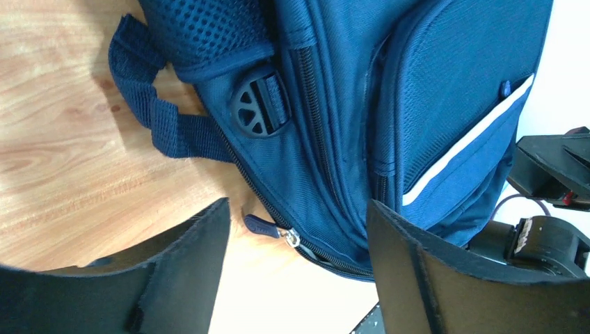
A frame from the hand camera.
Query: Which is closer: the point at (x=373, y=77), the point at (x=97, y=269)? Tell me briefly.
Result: I'd say the point at (x=97, y=269).
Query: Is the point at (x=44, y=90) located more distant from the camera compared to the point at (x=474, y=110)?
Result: No
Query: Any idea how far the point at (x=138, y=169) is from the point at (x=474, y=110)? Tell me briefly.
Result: Close to 8.9 inches.
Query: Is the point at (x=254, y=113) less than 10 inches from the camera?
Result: Yes
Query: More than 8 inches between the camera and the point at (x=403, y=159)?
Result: No
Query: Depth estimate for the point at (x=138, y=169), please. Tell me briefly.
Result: The depth is 6.1 inches.
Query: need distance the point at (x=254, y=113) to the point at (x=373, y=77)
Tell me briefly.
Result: Around 2.4 inches, point to point.
